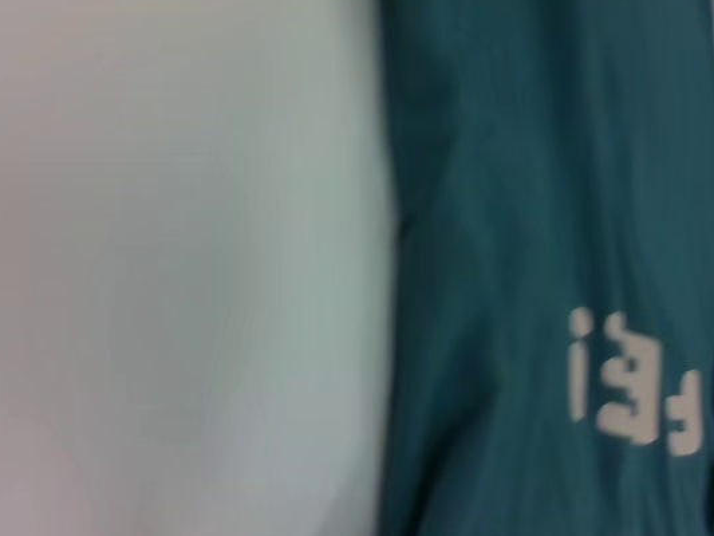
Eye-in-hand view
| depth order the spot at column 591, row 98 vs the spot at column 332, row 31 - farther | the spot at column 591, row 98 |
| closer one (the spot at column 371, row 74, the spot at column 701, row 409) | the spot at column 371, row 74 |
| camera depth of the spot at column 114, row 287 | 181 millimetres |
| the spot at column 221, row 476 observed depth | 195 millimetres |
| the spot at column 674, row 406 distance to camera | 451 millimetres |
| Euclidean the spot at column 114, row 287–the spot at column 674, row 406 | 361 millimetres |
